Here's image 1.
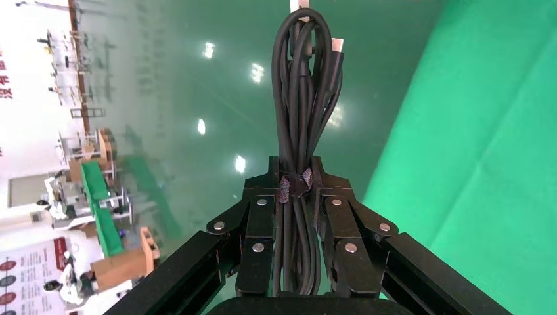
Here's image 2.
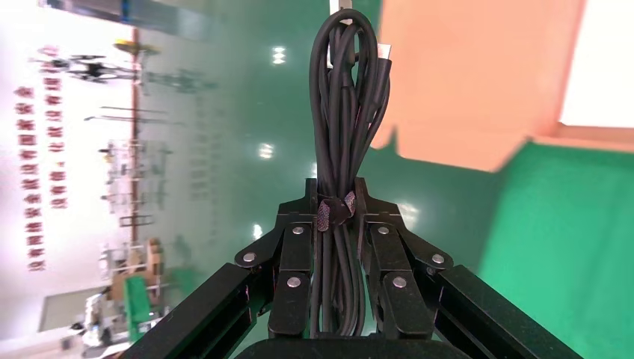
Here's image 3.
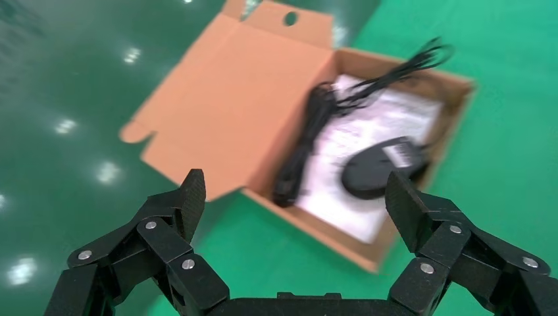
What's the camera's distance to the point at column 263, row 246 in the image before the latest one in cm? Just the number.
11.7
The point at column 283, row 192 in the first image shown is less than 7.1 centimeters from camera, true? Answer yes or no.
No
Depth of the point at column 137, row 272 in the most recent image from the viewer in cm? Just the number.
10.3
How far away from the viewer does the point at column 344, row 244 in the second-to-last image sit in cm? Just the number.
15.4
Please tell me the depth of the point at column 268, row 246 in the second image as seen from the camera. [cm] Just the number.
11.7
